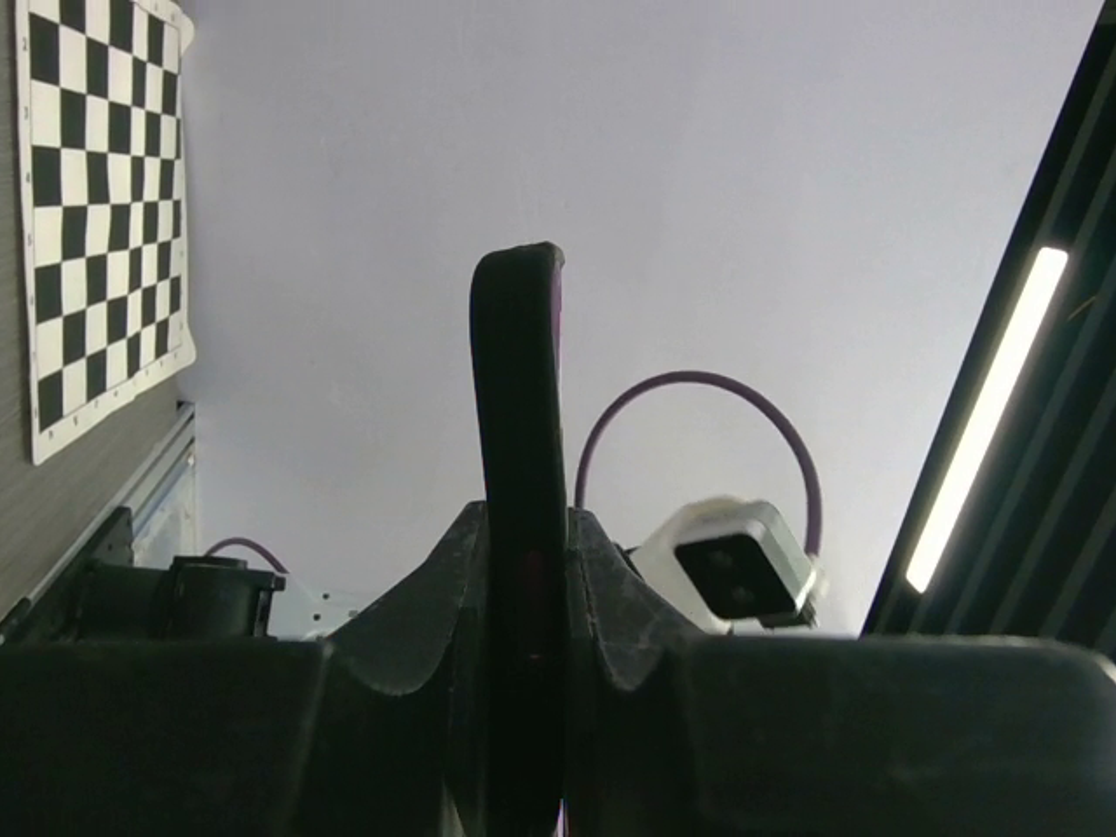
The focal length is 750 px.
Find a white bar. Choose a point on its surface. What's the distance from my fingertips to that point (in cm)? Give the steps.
Where the fingertips would meet: at (520, 513), depth ≈ 14.9 cm
White bar: at (1047, 269), depth ≈ 225.6 cm
Ahead = object depth − fingertip depth = 225.6 − 14.9 = 210.7 cm
Right of the fingertips ≈ 154.9 cm
Down from the fingertips ≈ -47.5 cm
Distance = √(ahead² + right² + down²) = √(210.7² + 154.9² + (-47.5)²) = 265.8 cm
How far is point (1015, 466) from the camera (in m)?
2.37
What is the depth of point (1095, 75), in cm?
219.1
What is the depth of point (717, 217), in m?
0.83
